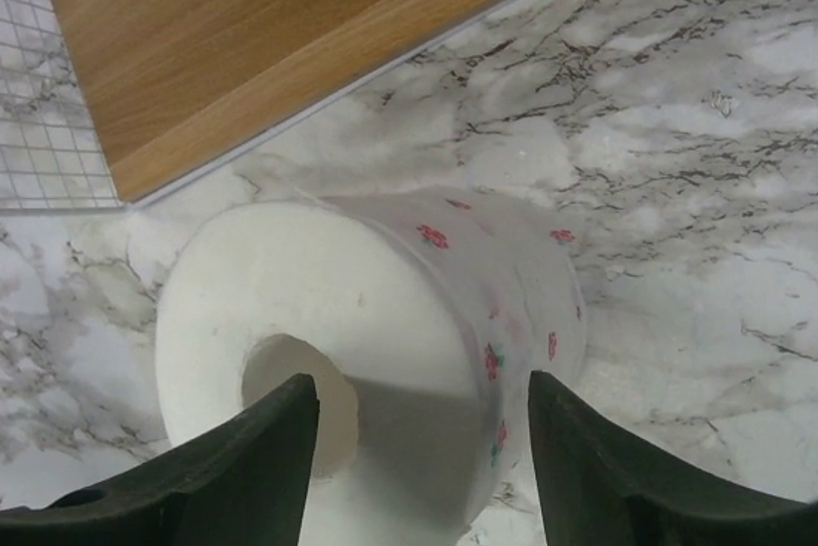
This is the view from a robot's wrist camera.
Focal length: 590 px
[request] fingers to the flower-printed paper towel roll at pixel x=421, y=301 how far
Report lengths in cm. Digits only.
[reply] 2.9
